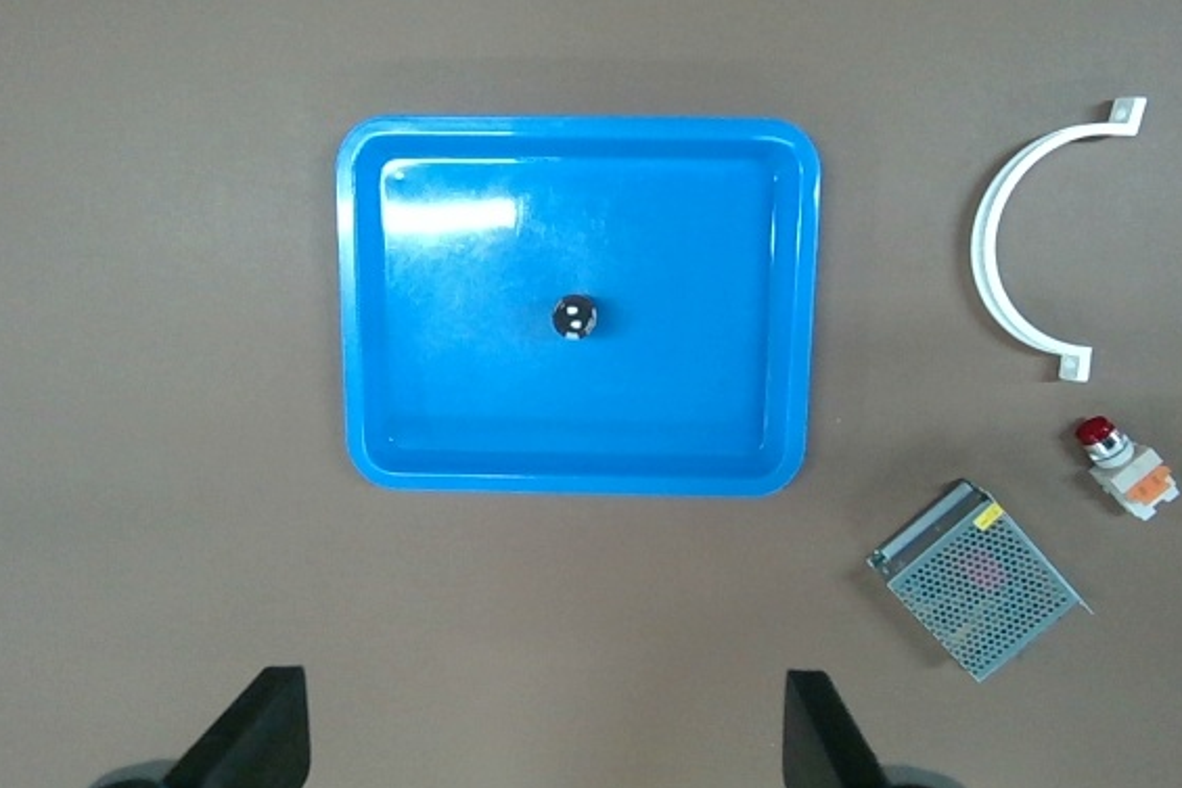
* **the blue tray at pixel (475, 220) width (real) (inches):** 13.1
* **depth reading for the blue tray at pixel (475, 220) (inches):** 23.2
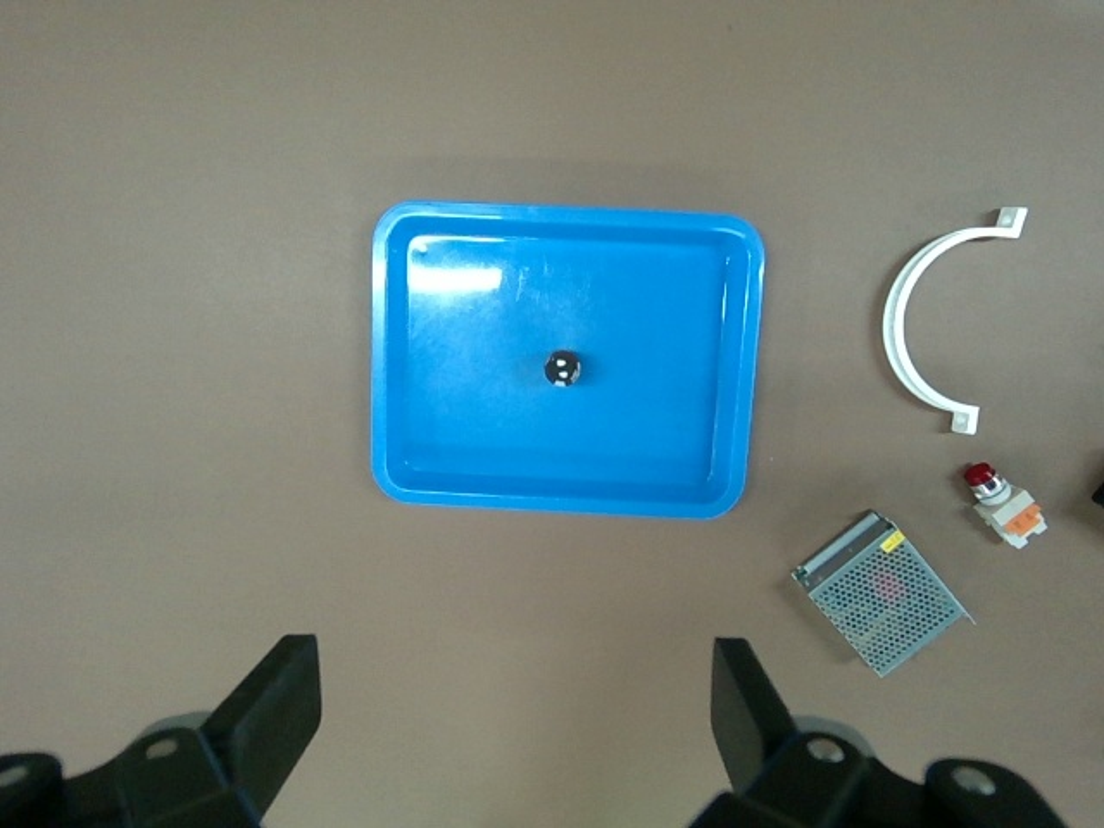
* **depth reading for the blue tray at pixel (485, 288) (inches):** 23.6
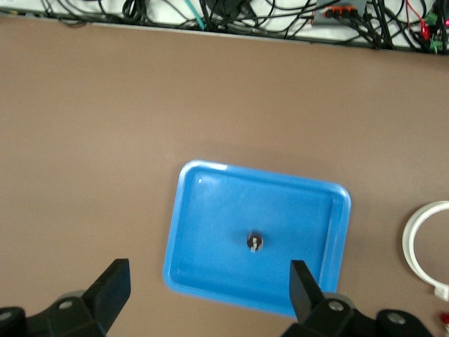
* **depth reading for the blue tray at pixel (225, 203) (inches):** 22.0
